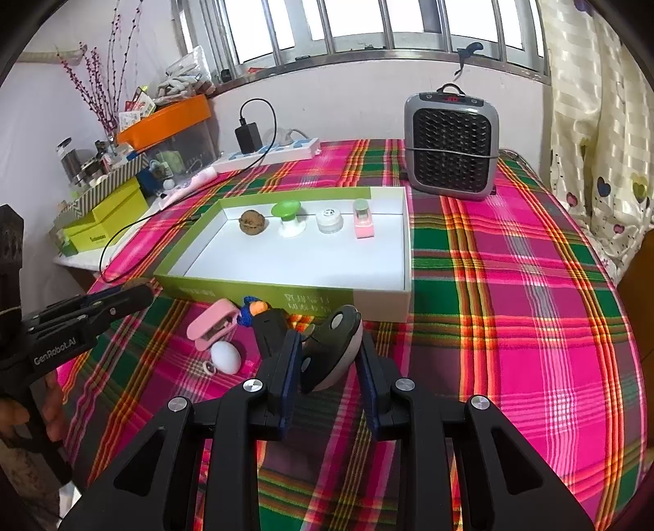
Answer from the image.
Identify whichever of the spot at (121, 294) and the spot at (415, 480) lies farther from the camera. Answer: The spot at (121, 294)
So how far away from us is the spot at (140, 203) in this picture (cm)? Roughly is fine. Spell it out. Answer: Forty-six centimetres
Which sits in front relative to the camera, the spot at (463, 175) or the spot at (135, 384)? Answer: The spot at (135, 384)
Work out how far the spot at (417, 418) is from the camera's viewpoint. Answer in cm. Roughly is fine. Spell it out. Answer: Six centimetres
